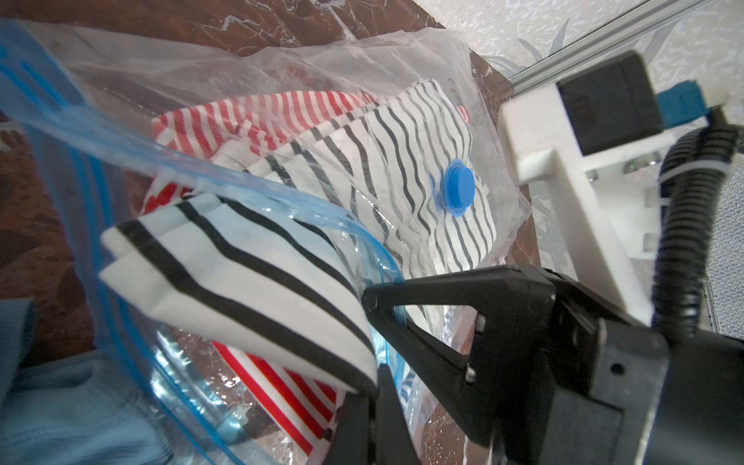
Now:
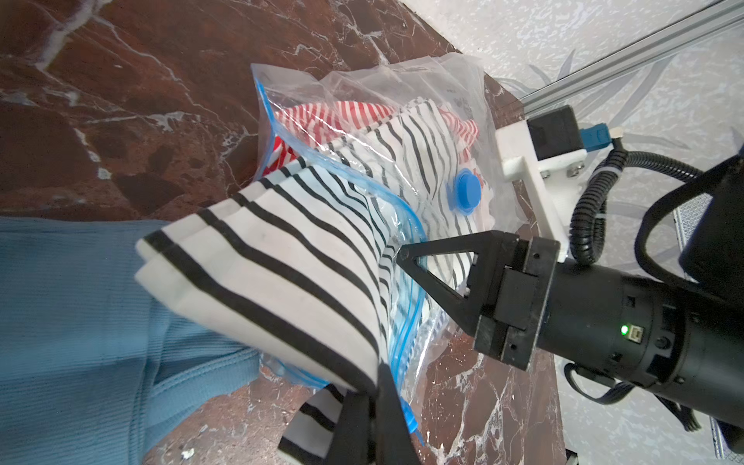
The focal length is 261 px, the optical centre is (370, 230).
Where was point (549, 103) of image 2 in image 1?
[542, 81]
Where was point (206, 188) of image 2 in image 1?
[82, 232]
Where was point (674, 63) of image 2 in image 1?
[677, 30]
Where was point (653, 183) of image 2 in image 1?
hidden
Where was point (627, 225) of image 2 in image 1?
hidden
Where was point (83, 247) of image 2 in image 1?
out of view
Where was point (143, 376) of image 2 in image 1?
out of view
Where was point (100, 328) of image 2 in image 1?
out of view
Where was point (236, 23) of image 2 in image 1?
out of view
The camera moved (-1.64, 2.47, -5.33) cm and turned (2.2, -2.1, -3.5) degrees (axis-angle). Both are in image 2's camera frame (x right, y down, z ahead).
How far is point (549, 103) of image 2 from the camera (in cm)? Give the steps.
Same point in image 1: (542, 81)
Lens distortion: small, but non-square pixels can throw off triangulation
Depth by eye ≈ 59.6 cm
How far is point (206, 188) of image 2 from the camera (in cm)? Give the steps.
Same point in image 1: (82, 232)
Lens distortion: small
Without the rotation = (82, 232) rotated by (-2.2, 2.1, 3.5) degrees = (103, 225)
Shift in x = 103 - 206 = -103 px
Pixels from centre = 103 - 370 = -267 px
Depth = (focal length × move right - pixels from centre × move ahead) / shift = (261 × (-1.64) - (-267) × (-5.33)) / (-103) = (-428.04 - 1423.11) / (-103) = -1851.15 / (-103) = 18.0 cm
